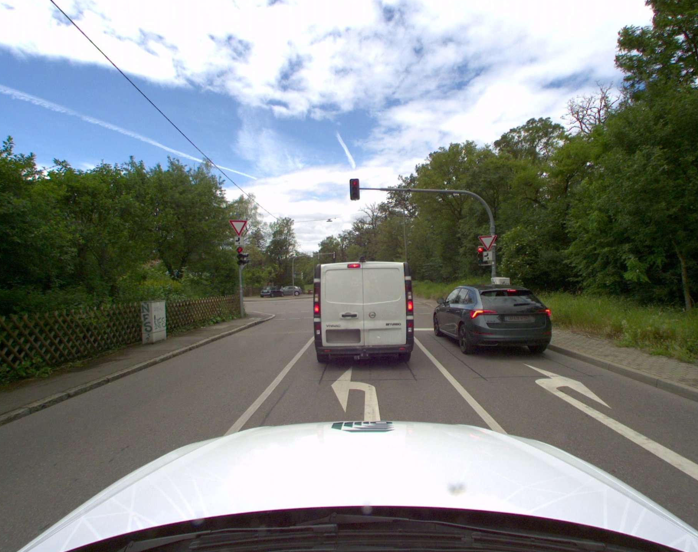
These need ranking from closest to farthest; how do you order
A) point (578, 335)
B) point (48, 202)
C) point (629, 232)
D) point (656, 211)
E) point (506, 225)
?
point (48, 202), point (578, 335), point (656, 211), point (629, 232), point (506, 225)

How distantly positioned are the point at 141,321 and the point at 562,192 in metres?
22.7

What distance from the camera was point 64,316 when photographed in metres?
8.08

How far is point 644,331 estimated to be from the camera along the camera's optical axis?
7.40 meters

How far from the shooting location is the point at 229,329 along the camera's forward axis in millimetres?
12948

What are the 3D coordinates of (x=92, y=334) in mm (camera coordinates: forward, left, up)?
(8473, 5757, -1307)

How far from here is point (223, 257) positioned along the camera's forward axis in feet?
59.7

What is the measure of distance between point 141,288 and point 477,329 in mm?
10595

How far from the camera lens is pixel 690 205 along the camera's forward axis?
11.4 m

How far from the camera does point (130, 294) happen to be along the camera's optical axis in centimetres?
1165

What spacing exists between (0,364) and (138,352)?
2.87 m

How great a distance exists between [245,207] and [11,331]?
61.2 m

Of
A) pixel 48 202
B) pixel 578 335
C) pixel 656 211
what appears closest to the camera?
pixel 48 202

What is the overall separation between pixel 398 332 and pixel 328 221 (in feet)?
91.8

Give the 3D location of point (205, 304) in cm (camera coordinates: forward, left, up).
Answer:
(1559, 594, -117)

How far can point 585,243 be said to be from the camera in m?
16.3

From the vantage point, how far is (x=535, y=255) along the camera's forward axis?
68.0ft

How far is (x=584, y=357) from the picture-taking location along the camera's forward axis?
6.84 metres

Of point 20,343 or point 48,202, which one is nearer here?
point 20,343

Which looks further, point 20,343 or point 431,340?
point 431,340

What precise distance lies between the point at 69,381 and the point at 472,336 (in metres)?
7.28

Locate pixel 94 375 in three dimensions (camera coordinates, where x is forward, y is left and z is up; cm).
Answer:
(664, 448, -174)

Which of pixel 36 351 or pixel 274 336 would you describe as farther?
pixel 274 336
